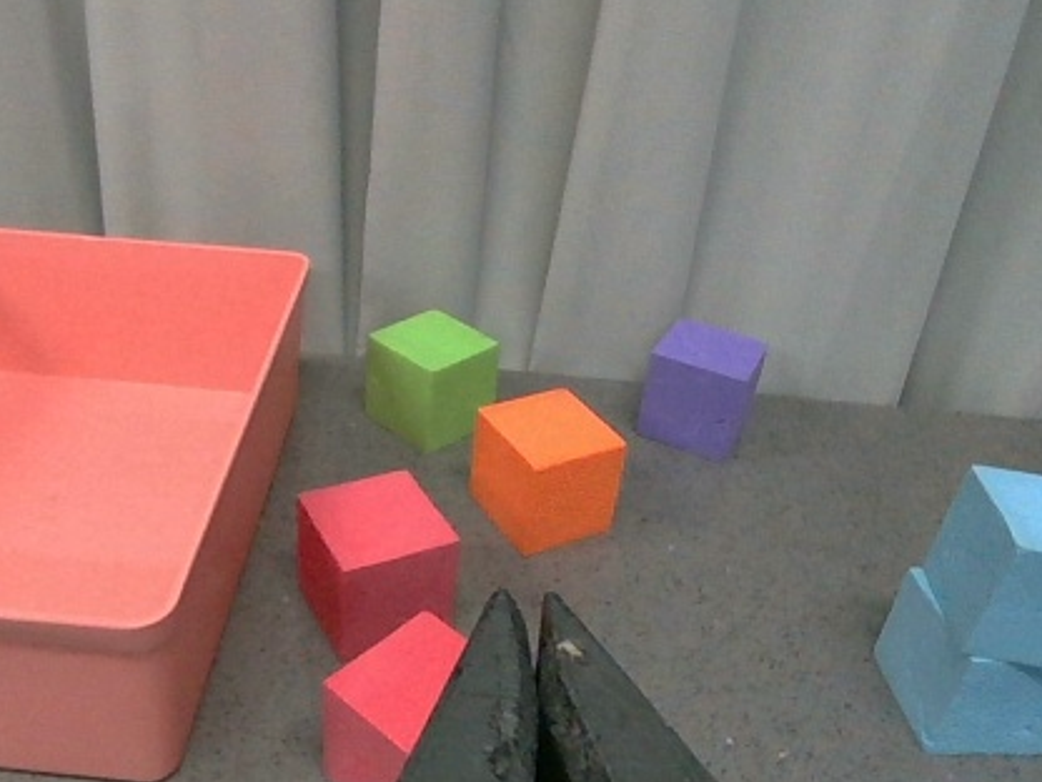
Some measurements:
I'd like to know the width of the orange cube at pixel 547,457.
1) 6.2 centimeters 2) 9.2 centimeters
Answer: 2
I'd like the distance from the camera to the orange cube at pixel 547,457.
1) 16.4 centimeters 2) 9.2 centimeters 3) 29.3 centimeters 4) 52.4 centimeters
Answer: 4
